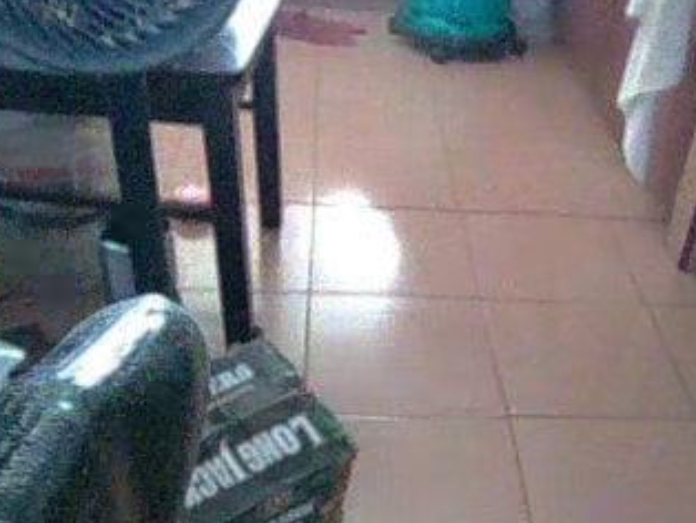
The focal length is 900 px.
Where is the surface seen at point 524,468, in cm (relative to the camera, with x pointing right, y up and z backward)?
(22.0, -25.7, -108.7)

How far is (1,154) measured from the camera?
1161 millimetres

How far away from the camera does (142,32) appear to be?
68.6 cm

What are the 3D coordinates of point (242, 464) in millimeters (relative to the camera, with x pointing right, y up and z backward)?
(-104, -204, -908)

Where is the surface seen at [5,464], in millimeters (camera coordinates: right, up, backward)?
(-25, -15, -67)

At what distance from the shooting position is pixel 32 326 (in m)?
1.219

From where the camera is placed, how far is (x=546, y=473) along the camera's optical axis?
3.545ft

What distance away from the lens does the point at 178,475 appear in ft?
0.302

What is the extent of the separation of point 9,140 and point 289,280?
1.465ft

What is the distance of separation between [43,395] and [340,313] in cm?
126.0

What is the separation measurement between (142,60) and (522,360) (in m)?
0.748

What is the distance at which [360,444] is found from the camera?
1118 mm

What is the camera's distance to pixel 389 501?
3.422ft

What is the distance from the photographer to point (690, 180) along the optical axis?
4.735ft

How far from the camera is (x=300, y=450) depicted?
923 millimetres
